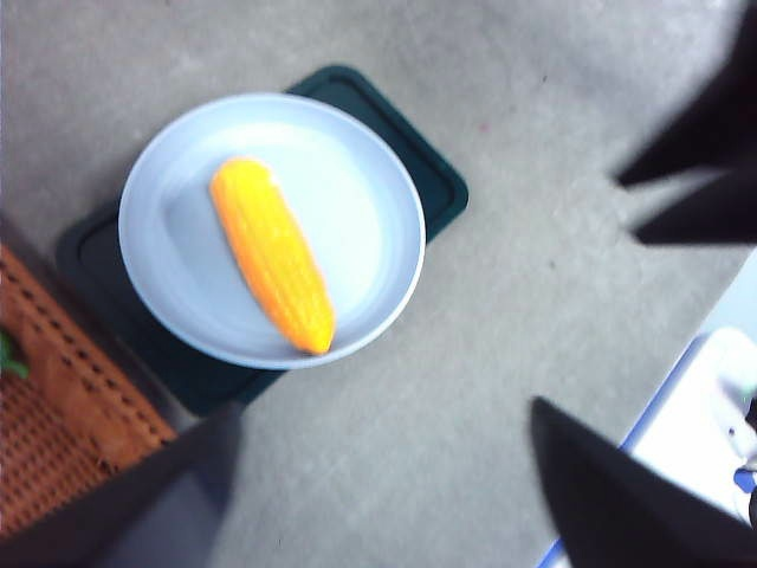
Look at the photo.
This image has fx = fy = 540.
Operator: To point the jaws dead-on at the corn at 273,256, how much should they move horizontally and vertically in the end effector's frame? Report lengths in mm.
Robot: The gripper should go 75 millimeters left and 34 millimeters down.
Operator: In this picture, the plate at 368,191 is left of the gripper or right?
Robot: The plate at 368,191? left.
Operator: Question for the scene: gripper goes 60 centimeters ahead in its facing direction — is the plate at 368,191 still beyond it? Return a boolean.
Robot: False
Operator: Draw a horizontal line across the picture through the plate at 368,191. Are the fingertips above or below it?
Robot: The fingertips appear below the plate at 368,191 in the picture.
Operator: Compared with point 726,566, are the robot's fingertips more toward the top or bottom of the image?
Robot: The robot's fingertips are closer to the top edge than point 726,566.
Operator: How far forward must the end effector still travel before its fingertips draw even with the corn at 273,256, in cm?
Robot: 22.8 centimeters or so.
